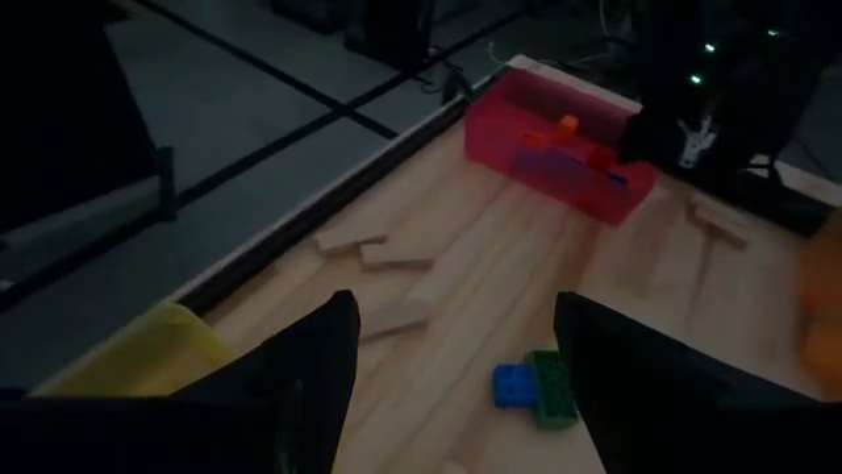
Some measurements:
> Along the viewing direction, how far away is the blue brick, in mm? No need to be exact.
Approximately 371 mm.
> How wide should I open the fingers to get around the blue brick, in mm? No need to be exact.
Approximately 38 mm.
